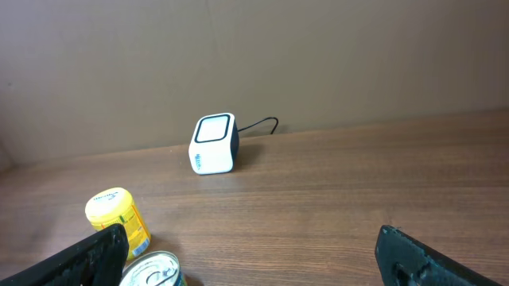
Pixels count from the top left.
breadth of the white barcode scanner (inches): 4.1
the white barcode scanner compared to the tin can located at x=154, y=269, nearer: tin can
